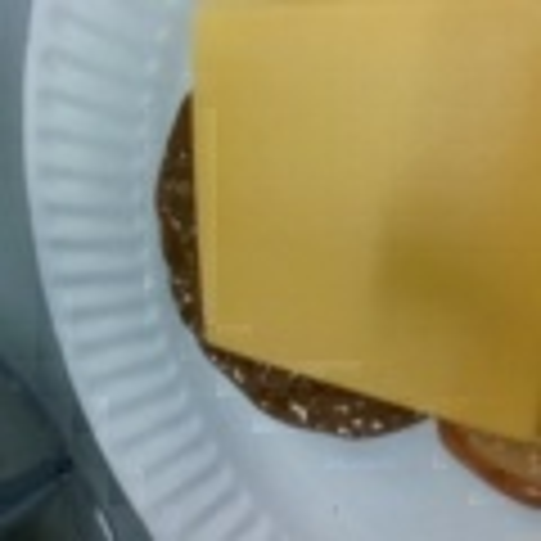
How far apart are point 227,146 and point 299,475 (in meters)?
0.083

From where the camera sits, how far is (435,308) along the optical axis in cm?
10.8

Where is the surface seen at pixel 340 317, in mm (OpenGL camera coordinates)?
(8, -4, -119)

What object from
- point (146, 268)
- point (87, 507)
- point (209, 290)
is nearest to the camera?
point (209, 290)

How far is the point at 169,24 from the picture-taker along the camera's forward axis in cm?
14.4

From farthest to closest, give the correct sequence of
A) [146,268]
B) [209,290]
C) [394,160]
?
[146,268]
[209,290]
[394,160]

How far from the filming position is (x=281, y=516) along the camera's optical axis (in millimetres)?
167

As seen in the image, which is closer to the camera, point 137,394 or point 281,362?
point 281,362

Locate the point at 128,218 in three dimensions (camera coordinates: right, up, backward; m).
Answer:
(-0.039, 0.018, -0.164)

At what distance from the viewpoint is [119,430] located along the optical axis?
0.579ft

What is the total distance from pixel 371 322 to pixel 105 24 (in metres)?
0.087

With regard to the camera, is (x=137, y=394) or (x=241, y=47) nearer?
(x=241, y=47)

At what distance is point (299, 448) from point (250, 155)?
76mm

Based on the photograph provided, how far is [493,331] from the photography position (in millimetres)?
104

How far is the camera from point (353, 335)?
118mm

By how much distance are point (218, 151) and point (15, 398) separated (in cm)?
14.5

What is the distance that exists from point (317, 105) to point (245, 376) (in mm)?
58

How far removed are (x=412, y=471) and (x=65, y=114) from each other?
0.111m

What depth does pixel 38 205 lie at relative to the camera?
6.62 inches

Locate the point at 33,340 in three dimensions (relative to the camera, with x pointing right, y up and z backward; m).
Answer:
(-0.083, -0.015, -0.220)

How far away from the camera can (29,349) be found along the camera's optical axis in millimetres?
223

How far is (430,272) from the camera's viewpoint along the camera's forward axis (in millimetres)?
106

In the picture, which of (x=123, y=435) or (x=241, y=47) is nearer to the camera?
(x=241, y=47)
